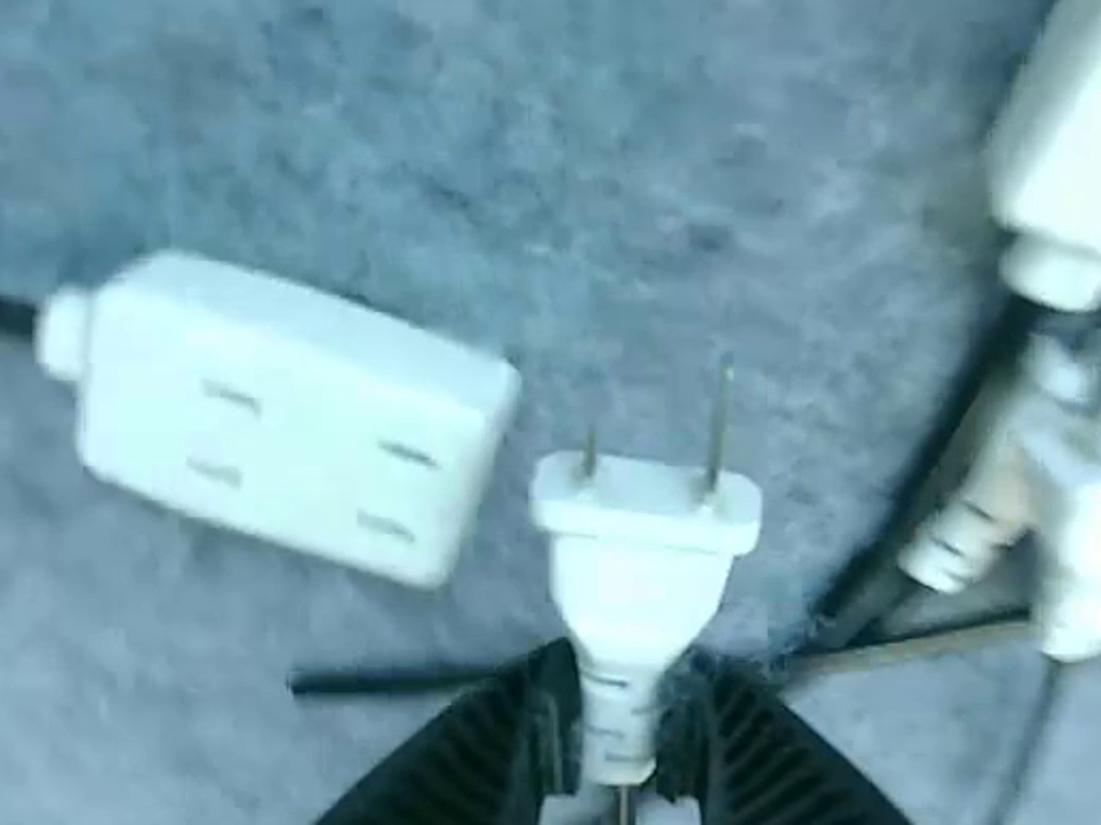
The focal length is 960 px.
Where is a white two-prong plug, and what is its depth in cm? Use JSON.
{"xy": [633, 552], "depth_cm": 11.0}
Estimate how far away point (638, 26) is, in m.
0.110
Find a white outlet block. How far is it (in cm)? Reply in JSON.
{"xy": [281, 415], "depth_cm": 11.5}
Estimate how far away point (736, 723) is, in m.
0.114
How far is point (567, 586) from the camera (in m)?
0.114
